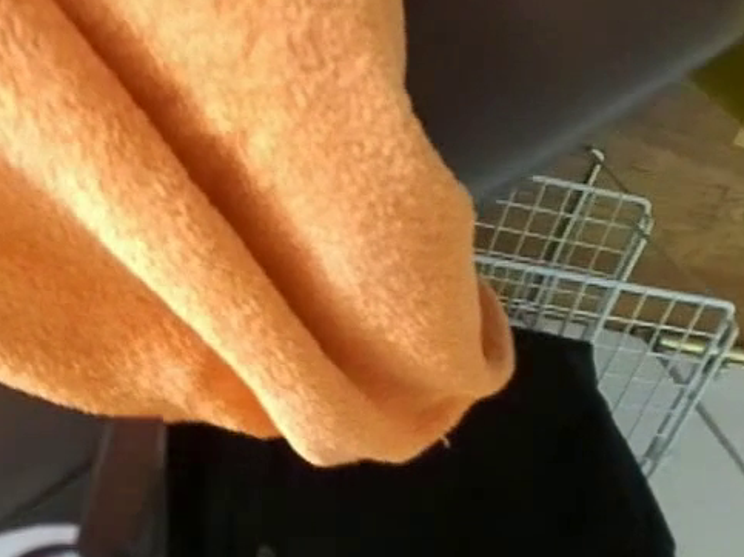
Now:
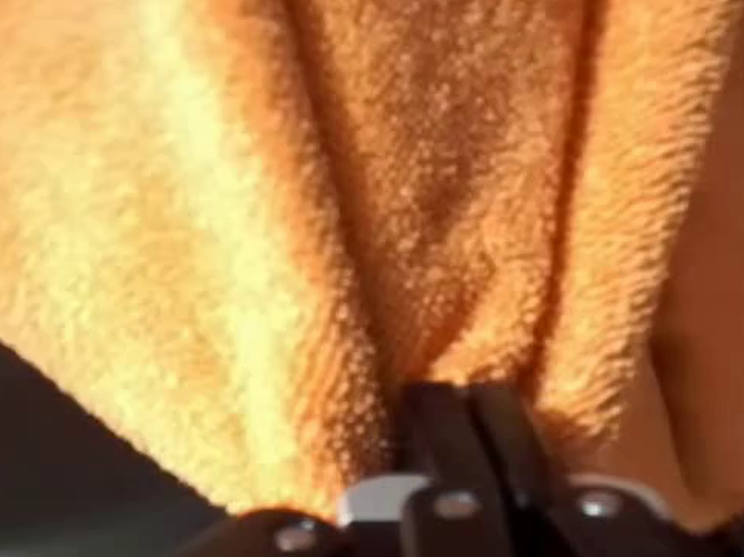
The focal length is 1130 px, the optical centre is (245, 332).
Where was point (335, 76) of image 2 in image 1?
out of view
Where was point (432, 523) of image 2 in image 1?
on the gripper
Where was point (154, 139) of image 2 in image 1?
out of view
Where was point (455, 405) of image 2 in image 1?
moved
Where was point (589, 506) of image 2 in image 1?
on the gripper
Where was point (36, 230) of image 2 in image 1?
out of view
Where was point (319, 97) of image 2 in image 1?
out of view
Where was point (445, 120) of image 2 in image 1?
out of view
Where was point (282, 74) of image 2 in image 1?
out of view
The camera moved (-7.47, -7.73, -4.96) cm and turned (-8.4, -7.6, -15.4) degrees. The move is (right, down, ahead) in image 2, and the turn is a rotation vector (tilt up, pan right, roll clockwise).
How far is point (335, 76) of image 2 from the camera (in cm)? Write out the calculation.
Same point in image 1: out of view, so can't triangulate
Depth ~ 16.3 cm
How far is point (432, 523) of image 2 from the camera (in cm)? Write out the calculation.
Same point in image 1: it moves with the camera, so can't triangulate
Depth ~ 12.3 cm
